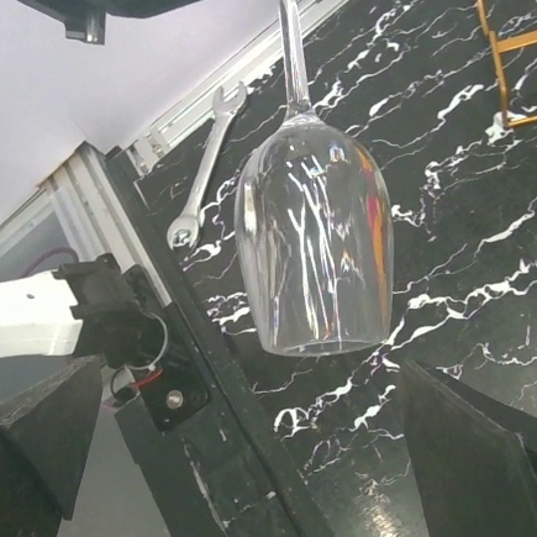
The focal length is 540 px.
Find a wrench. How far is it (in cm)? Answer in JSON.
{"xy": [183, 233], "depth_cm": 63.4}
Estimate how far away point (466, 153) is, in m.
0.527
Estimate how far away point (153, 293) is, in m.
0.635
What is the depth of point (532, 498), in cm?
8.0
